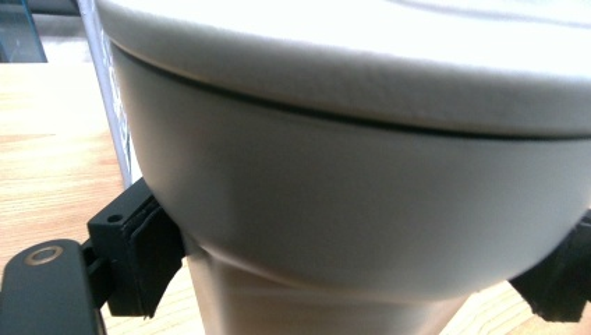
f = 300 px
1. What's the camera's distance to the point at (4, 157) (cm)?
Roughly 22.5 cm.
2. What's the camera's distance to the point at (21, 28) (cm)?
Roughly 133.1 cm.
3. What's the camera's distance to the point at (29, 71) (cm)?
Roughly 34.6 cm.
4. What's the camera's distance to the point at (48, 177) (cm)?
Roughly 21.3 cm.
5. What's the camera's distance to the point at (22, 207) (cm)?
Roughly 18.9 cm.
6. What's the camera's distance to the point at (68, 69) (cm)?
Roughly 36.4 cm.
